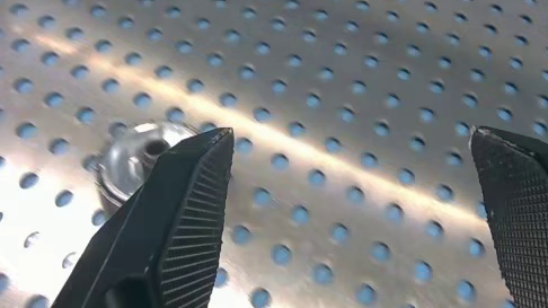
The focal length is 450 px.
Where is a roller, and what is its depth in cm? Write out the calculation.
Location: (139, 157)
Edge pixels: (98, 189), (169, 122)
Apparent span = sqrt((169 - 98)**2 + (189 - 122)**2) = 98 px
Real span ~ 4.3 cm
Distance from the camera = focal length * real span / apparent span = 450 * 4.3 / 98 = 19.7 cm
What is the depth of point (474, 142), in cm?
10.4
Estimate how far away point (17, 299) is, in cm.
17.2
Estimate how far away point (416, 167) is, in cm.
21.9
